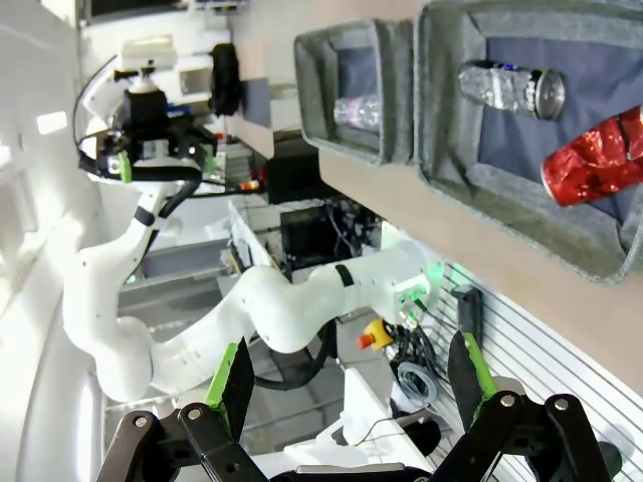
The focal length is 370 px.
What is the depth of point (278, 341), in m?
0.656
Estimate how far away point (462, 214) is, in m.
0.477
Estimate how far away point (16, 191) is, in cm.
225.3
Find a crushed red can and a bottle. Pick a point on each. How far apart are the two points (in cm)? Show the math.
Crushed red can: pixel (601, 163), depth ≈ 23.1 cm
Bottle: pixel (358, 112), depth ≈ 56.3 cm
Offset in the image plane ≈ 22.4 cm
Depth offset = 56.3 − 23.1 = 33.2 cm
Total distance = √(offset in the image plane² + depth offset²) = √(22.4² + 33.2²) = 40.0 cm
